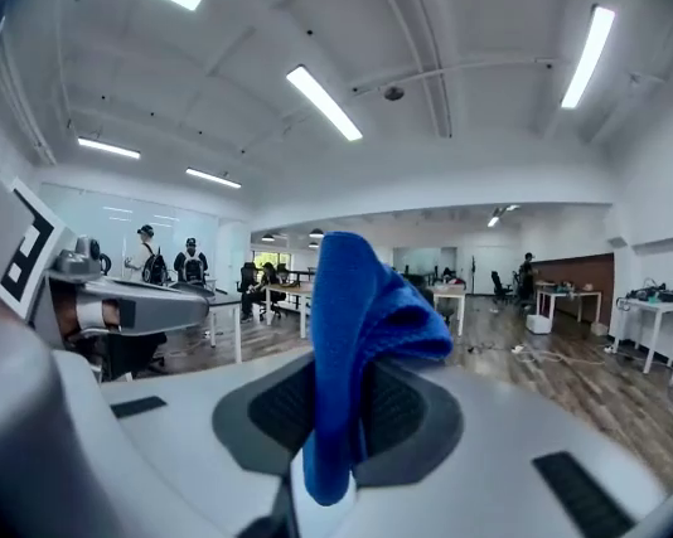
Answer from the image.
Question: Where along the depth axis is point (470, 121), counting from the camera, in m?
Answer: ~2.18 metres

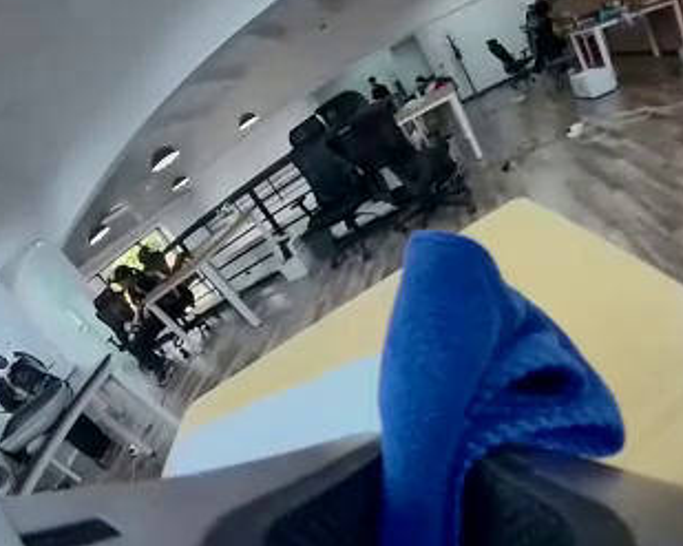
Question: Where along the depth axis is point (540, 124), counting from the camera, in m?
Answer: ~2.89 metres

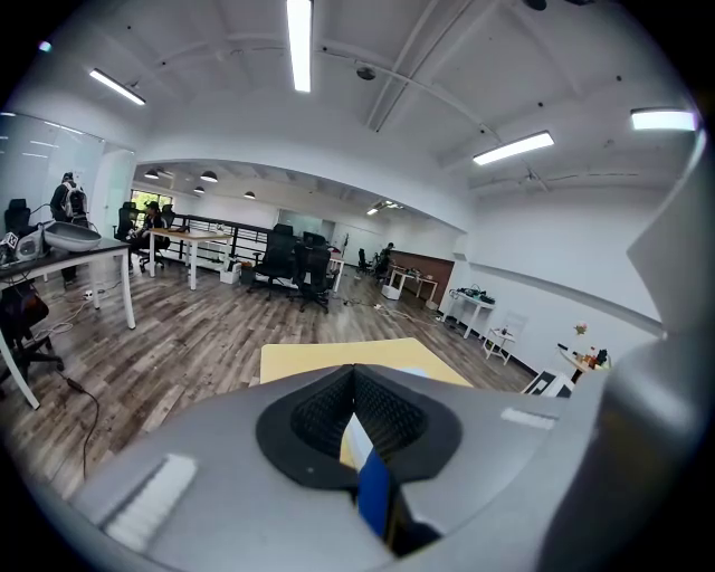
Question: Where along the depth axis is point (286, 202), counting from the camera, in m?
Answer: ~4.93 metres

